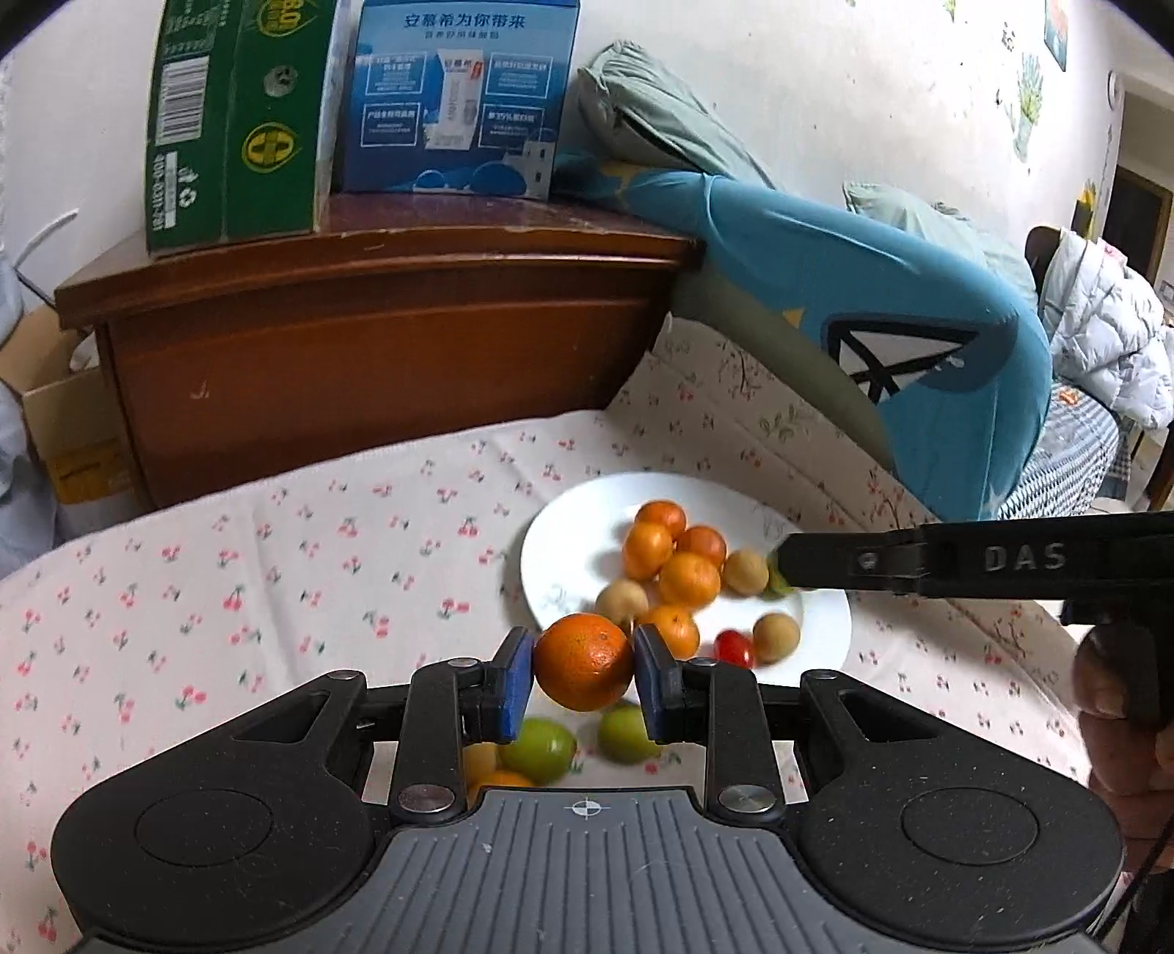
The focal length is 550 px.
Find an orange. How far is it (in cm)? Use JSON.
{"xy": [584, 663], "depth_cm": 14.1}
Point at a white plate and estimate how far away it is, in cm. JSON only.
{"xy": [573, 544], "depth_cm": 33.9}
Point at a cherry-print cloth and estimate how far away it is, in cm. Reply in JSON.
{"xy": [294, 573], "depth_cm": 28.4}
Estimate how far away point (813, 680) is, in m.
0.10
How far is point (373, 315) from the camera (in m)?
0.34
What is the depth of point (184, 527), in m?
0.29
